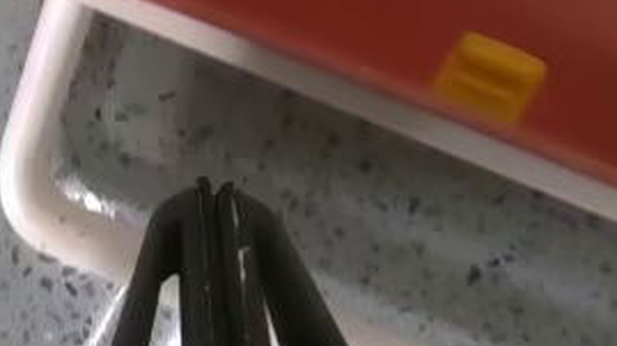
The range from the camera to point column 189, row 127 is 17.5 centimeters.
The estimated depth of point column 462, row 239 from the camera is 18.4 centimeters.
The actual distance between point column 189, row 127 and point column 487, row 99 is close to 6.4 centimeters.
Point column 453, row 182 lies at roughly 18.1 centimeters from the camera.
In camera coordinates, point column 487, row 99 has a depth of 16.4 centimeters.
